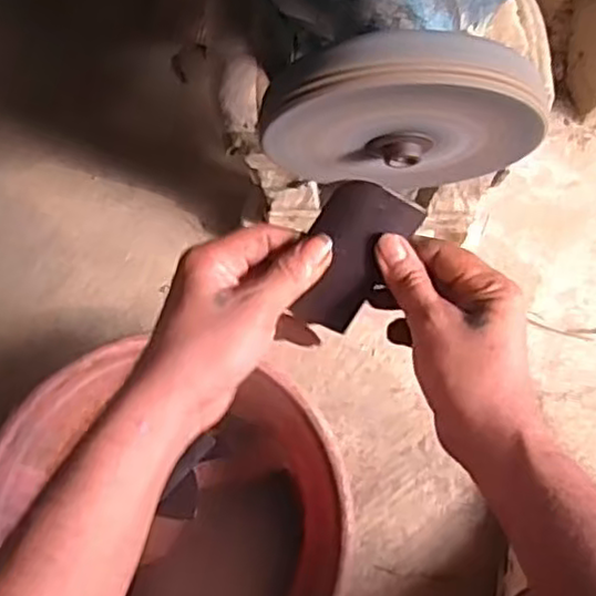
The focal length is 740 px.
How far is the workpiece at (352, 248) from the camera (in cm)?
43.8
